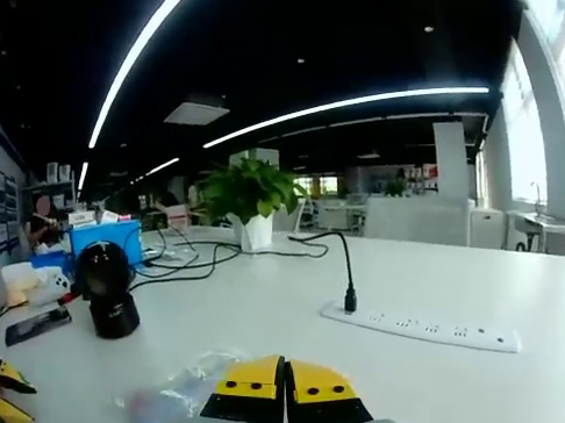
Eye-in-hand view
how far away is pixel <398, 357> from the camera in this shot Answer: about 0.214 m
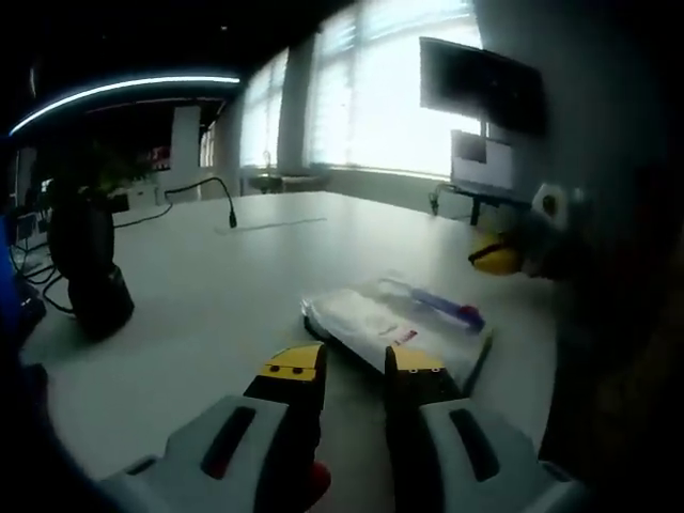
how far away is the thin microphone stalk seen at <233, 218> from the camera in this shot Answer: about 0.480 m
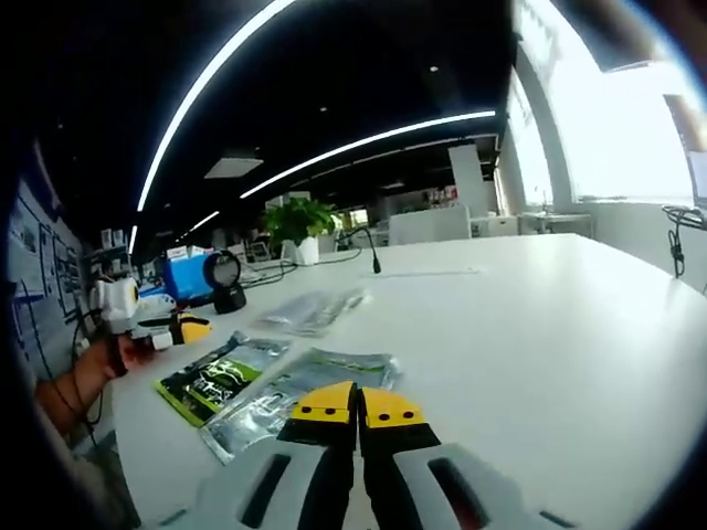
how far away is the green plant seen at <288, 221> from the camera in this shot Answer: about 0.938 m
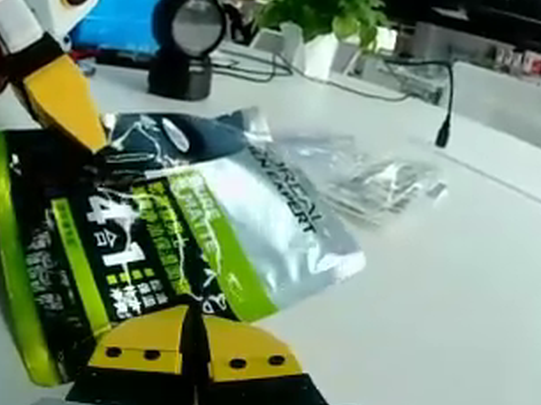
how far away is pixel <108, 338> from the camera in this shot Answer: about 0.088 m
